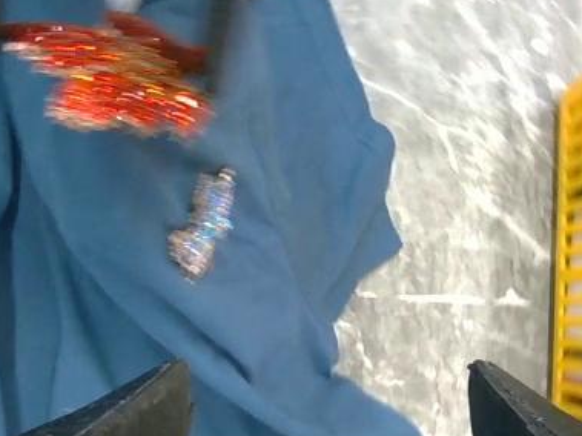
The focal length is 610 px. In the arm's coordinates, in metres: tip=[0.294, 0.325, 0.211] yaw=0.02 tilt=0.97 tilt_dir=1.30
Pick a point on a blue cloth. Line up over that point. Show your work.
Blue cloth: at (16, 287)
Going straight down, the gripper lands at: (217, 348)
Gap right in the picture ≈ -0.093 m
Gap up in the picture ≈ 0.030 m
Picture right, in the arm's axes = (cos(yaw), sin(yaw)) = (cos(0.02), sin(0.02)) = (1.000, 0.020)
Picture up, in the arm's axes = (-sin(yaw), cos(yaw)) = (-0.020, 1.000)
Move = gap right × picture right + gap up × picture up = -0.093 × (1.000, 0.020) + 0.030 × (-0.020, 1.000) = (-0.094, 0.028) m
New position = tip + move = (0.294, 0.325) + (-0.094, 0.028) = (0.200, 0.353) m
Length of the move = √((-0.094)² + 0.028²) = 0.098 m
Lined up before the move (within 0.02 m)? 0.098 ≥ 0.02, so no
